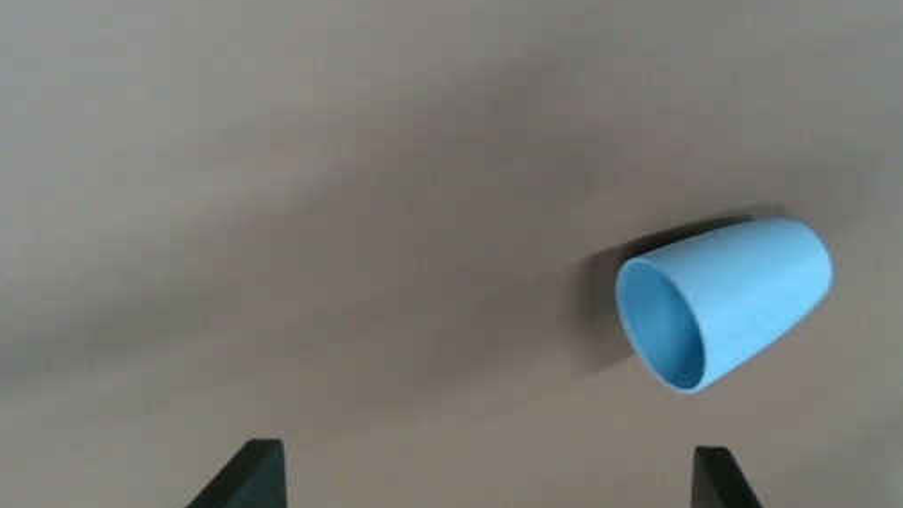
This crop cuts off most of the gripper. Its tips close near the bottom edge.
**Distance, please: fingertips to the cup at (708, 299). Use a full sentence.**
The gap from the gripper tips to the cup at (708, 299) is around 21.1 centimetres.

